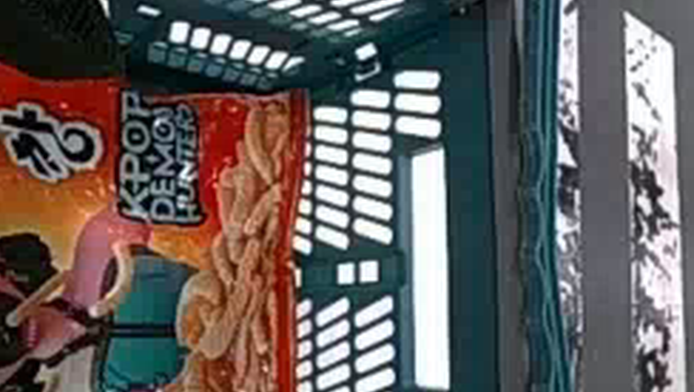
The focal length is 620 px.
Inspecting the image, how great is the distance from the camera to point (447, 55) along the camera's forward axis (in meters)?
0.228

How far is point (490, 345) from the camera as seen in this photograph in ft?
0.646

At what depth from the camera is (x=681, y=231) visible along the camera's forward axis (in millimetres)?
2384

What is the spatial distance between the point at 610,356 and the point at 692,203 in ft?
3.044

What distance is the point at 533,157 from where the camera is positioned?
0.628 ft

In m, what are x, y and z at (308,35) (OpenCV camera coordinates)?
(-0.015, -0.063, 0.250)

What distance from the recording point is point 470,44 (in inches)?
8.59

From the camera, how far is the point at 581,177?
196.7 centimetres

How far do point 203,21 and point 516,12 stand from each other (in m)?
0.116

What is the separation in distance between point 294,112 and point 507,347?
0.154m

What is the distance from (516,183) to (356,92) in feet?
0.325

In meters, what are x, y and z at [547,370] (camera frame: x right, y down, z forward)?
(0.060, 0.053, 0.182)

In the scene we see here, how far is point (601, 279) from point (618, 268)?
121 mm

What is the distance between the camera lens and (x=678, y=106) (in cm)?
251.4

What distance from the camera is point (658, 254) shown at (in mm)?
2244

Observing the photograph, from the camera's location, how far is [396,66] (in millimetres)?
253

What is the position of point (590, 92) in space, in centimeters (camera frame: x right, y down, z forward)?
(80.5, -34.2, 207.1)

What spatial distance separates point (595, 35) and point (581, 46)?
12.3cm
